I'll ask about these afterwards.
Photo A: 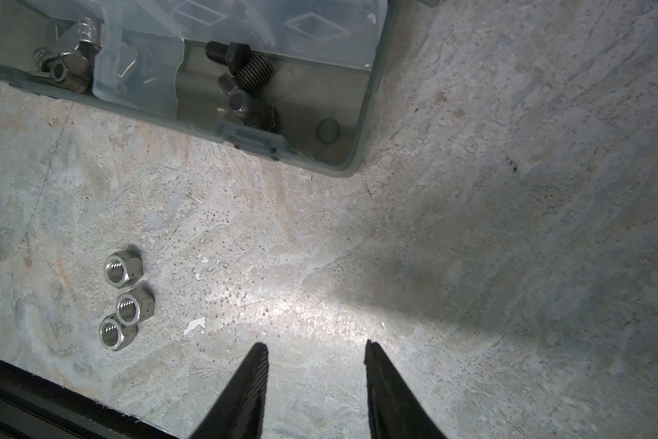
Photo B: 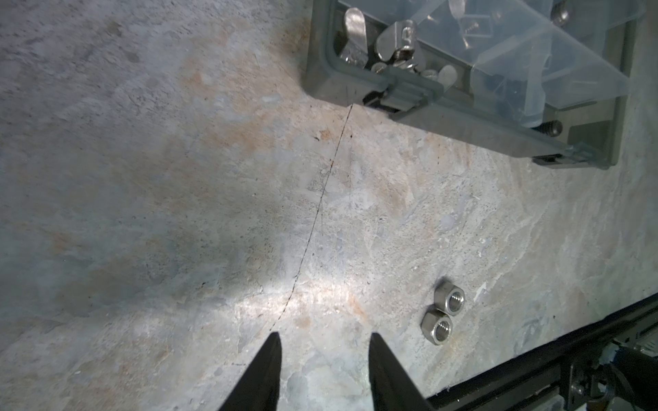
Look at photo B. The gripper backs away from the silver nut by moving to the left.
